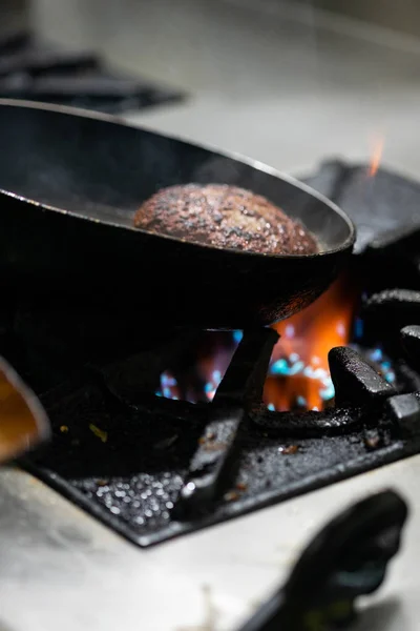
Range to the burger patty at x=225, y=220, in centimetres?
82.1

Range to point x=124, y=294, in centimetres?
76.3

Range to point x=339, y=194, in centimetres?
99.3

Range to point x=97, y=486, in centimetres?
69.4

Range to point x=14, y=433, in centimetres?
65.5

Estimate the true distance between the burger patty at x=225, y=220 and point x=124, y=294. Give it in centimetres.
9.6

